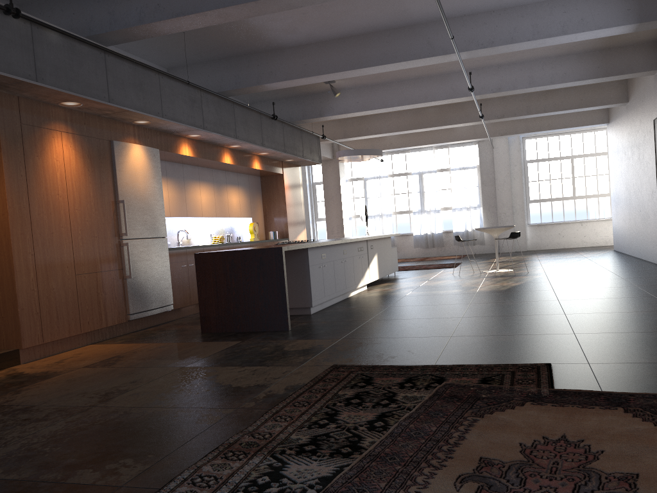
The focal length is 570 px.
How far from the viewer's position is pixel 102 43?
21.6 ft

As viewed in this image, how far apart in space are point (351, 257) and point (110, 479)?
7006 mm

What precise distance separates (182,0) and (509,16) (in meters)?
4.38

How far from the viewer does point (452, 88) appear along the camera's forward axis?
10.9m

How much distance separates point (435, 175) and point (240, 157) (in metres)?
10.4

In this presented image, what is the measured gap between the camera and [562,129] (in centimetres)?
1596

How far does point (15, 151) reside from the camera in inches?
226

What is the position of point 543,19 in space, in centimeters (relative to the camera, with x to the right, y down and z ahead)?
(257, -323, 767)

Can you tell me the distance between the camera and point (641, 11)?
7.33 m

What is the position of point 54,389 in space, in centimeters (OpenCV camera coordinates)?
(-238, 104, 454)

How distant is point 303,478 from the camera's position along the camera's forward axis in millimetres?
2417

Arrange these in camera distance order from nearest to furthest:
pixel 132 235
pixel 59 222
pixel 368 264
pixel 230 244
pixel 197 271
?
pixel 59 222
pixel 197 271
pixel 132 235
pixel 230 244
pixel 368 264

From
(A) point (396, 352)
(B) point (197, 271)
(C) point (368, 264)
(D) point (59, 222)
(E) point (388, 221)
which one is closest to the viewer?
(A) point (396, 352)

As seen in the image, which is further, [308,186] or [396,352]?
[308,186]

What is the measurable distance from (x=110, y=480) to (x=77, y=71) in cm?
480

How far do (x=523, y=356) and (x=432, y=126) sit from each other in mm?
10340

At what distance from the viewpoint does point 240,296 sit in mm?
6642

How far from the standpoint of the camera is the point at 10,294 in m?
5.66

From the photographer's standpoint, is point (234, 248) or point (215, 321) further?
point (234, 248)

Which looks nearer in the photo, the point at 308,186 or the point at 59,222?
the point at 59,222

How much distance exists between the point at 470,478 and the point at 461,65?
679cm

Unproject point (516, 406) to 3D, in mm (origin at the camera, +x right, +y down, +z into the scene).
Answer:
(915, 822, 3176)

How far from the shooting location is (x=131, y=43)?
8.06 metres
